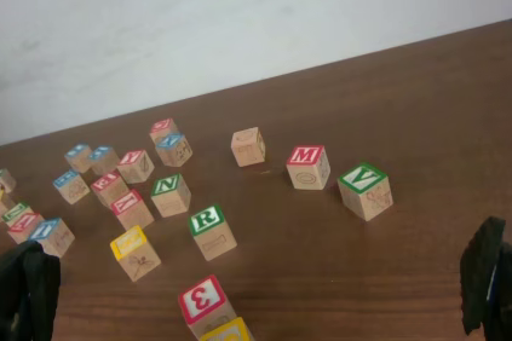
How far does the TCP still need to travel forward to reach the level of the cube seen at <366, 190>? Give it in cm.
Estimated 19 centimeters.
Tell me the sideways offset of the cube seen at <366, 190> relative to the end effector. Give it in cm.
Approximately 10 centimeters to the right.
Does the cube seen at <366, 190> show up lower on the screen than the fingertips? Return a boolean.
False.
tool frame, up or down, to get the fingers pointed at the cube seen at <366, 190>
To aim directly at the cube seen at <366, 190>, the end effector must shift, in its own frame, down.
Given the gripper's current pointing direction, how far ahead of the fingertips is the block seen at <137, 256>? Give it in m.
That'd be 0.20 meters.
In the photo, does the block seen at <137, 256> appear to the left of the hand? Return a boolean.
true
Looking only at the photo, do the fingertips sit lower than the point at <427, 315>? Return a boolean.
False.
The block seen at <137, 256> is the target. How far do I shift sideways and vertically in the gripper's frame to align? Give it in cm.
Shift 9 centimeters to the left and 18 centimeters down.
